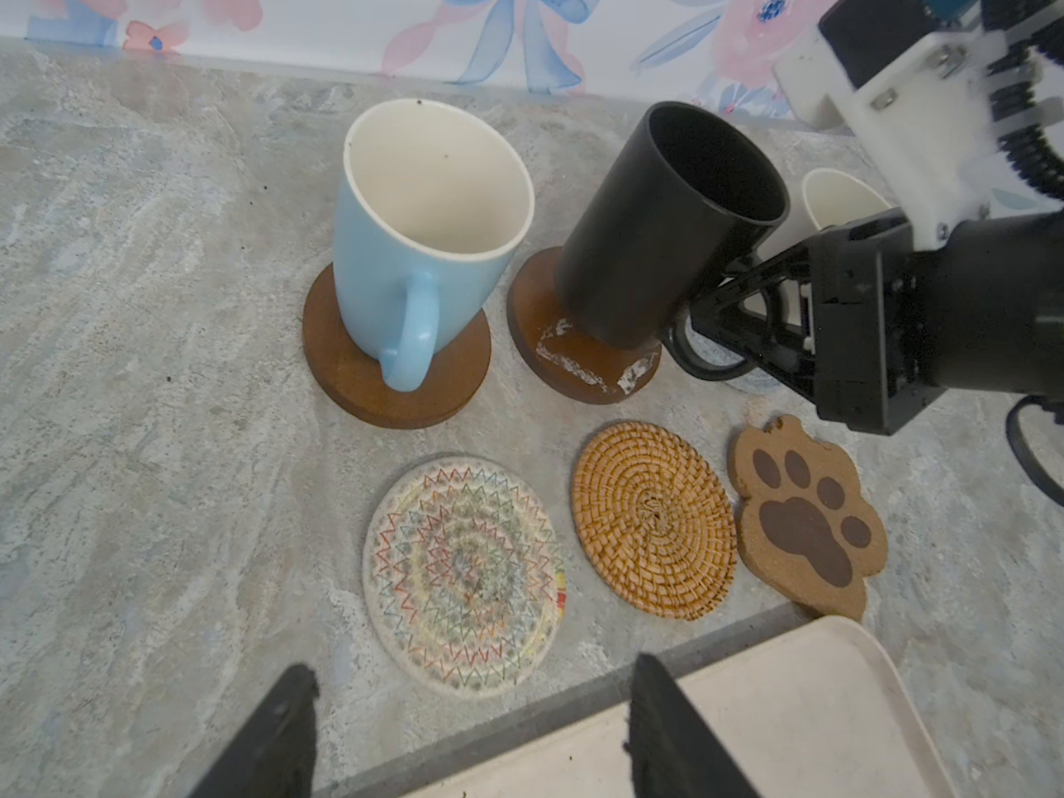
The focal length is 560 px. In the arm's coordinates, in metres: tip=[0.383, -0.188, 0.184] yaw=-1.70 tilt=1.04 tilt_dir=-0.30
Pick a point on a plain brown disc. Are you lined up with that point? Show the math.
Plain brown disc: pixel (347, 372)
Where the gripper would land if it went straight down: (341, 719)
Gap right in the picture ≈ -0.014 m
Gap up in the picture ≈ 0.147 m
Picture right, in the arm's axes = (cos(yaw), sin(yaw)) = (cos(-1.70), sin(-1.70)) = (-0.129, -0.992)
Picture up, in the arm's axes = (-sin(yaw), cos(yaw)) = (0.992, -0.129)
Move = gap right × picture right + gap up × picture up = -0.014 × (-0.129, -0.992) + 0.147 × (0.992, -0.129) = (0.148, -0.005) m
New position = tip + move = (0.383, -0.188) + (0.148, -0.005) = (0.531, -0.193) m
Length of the move = √(0.148² + (-0.005)²) = 0.148 m
Lined up (within 0.02 m)? 0.148 ≥ 0.02, so no
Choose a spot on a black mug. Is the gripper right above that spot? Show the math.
Black mug: pixel (688, 203)
Where the gripper would land if it went straight down: (341, 719)
Gap right in the picture ≈ 0.119 m
Gap up in the picture ≈ 0.184 m
Picture right, in the arm's axes = (cos(yaw), sin(yaw)) = (cos(-1.70), sin(-1.70)) = (-0.129, -0.992)
Picture up, in the arm's axes = (-sin(yaw), cos(yaw)) = (0.992, -0.129)
Move = gap right × picture right + gap up × picture up = 0.119 × (-0.129, -0.992) + 0.184 × (0.992, -0.129) = (0.167, -0.142) m
New position = tip + move = (0.383, -0.188) + (0.167, -0.142) = (0.550, -0.330) m
Length of the move = √(0.167² + (-0.142)²) = 0.219 m
Lined up (within 0.02 m)? 0.219 ≥ 0.02, so no
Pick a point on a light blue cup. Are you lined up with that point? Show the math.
Light blue cup: pixel (435, 189)
Where the gripper would land if it went straight down: (341, 719)
Gap right in the picture ≈ 0.013 m
Gap up in the picture ≈ 0.208 m
Picture right, in the arm's axes = (cos(yaw), sin(yaw)) = (cos(-1.70), sin(-1.70)) = (-0.129, -0.992)
Picture up, in the arm's axes = (-sin(yaw), cos(yaw)) = (0.992, -0.129)
Move = gap right × picture right + gap up × picture up = 0.013 × (-0.129, -0.992) + 0.208 × (0.992, -0.129) = (0.205, -0.040) m
New position = tip + move = (0.383, -0.188) + (0.205, -0.040) = (0.588, -0.228) m
Length of the move = √(0.205² + (-0.040)²) = 0.209 m
Lined up (within 0.02 m)? 0.209 ≥ 0.02, so no
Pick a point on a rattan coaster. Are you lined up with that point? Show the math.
Rattan coaster: pixel (650, 502)
Where the gripper would land if it went straight down: (341, 719)
Gap right in the picture ≈ 0.166 m
Gap up in the picture ≈ 0.101 m
Picture right, in the arm's axes = (cos(yaw), sin(yaw)) = (cos(-1.70), sin(-1.70)) = (-0.129, -0.992)
Picture up, in the arm's axes = (-sin(yaw), cos(yaw)) = (0.992, -0.129)
Move = gap right × picture right + gap up × picture up = 0.166 × (-0.129, -0.992) + 0.101 × (0.992, -0.129) = (0.079, -0.178) m
New position = tip + move = (0.383, -0.188) + (0.079, -0.178) = (0.462, -0.366) m
Length of the move = √(0.079² + (-0.178)²) = 0.195 m
Lined up (within 0.02 m)? 0.195 ≥ 0.02, so no
